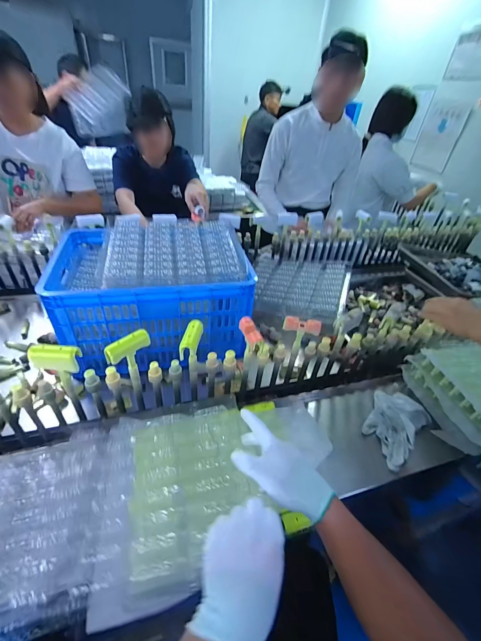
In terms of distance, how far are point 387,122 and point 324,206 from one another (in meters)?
0.527

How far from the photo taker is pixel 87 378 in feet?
1.802

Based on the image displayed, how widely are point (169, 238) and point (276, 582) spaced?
29.53 inches

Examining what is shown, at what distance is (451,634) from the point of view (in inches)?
13.74

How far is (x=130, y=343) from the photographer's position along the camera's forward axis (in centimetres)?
52.5

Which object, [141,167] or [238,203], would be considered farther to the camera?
[238,203]

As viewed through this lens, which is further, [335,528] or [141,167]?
[141,167]

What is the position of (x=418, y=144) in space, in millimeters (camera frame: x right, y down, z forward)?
(1251, -1239, 2057)

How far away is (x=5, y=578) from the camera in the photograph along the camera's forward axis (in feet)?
1.442

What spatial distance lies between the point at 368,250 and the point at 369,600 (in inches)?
50.51

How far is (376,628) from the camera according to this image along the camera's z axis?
36.5cm

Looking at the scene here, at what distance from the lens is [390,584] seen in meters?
0.360

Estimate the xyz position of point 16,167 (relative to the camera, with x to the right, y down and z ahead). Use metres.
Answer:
(-0.869, -0.592, 1.132)

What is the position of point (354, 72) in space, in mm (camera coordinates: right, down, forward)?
(446, -967, 1141)

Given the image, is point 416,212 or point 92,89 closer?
point 416,212

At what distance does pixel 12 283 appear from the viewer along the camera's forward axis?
1.015 m

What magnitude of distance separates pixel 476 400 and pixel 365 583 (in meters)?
0.482

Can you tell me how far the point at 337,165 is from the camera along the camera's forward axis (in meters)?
1.410

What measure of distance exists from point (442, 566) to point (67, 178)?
196.5cm

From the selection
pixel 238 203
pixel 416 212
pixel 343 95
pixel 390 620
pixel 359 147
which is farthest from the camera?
pixel 238 203

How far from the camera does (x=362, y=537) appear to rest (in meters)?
0.379

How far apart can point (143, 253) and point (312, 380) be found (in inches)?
21.77

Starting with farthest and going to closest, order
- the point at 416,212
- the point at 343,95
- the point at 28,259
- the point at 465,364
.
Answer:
the point at 416,212 → the point at 343,95 → the point at 28,259 → the point at 465,364
